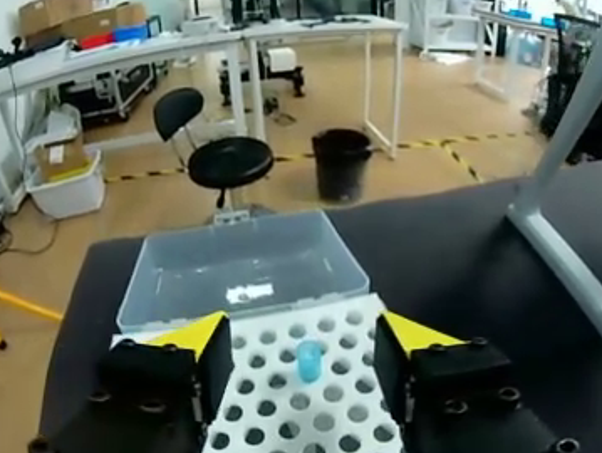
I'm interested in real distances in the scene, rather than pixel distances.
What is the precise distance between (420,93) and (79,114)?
9.187ft

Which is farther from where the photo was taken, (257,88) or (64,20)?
(64,20)

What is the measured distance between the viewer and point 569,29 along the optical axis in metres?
0.923

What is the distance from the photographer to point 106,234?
4.925 feet

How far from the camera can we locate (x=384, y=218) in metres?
0.314

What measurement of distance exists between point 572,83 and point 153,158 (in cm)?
230.0

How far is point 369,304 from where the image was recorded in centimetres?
16.4

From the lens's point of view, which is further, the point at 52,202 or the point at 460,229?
the point at 52,202

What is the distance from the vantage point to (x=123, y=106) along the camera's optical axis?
2507 millimetres

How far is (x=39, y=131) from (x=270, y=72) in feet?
6.422

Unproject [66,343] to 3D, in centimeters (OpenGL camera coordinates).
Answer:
(-17.1, -9.2, -21.2)

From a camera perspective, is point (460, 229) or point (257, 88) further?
point (257, 88)

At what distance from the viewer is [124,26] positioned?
223.0 centimetres

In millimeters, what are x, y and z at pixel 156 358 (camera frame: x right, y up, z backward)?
(-37, -35, -83)

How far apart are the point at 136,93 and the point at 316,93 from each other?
1617 millimetres

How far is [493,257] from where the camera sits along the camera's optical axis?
266mm

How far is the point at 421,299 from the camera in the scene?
0.793 ft
